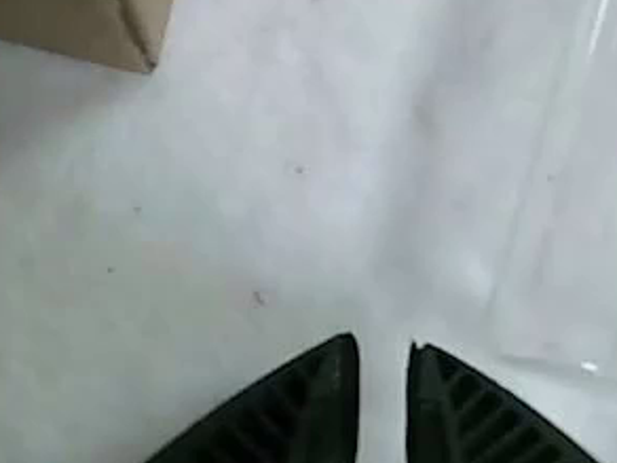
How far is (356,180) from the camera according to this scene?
0.162 metres

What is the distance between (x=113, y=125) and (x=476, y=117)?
6.1 centimetres

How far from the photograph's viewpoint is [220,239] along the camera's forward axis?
16.0 cm

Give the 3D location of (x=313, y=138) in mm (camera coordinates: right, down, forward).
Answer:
(1, -16, 163)

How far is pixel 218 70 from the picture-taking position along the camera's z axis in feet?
0.538

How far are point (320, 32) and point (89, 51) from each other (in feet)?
0.127

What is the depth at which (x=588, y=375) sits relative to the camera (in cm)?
16.3

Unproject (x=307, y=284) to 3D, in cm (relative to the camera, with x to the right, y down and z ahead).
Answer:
(0.0, 0.9, 15.9)

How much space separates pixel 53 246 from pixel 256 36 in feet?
0.158

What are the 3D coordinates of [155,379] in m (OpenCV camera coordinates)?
(-0.024, 0.024, 0.156)

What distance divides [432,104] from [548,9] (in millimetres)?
27

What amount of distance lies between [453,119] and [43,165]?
0.225ft

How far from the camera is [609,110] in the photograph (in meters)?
0.166

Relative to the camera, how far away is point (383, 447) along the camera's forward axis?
15.8 cm

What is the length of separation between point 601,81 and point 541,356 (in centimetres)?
5.0

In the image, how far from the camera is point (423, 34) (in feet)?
0.546

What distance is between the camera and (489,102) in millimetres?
166

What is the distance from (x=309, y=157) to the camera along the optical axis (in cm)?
16.2
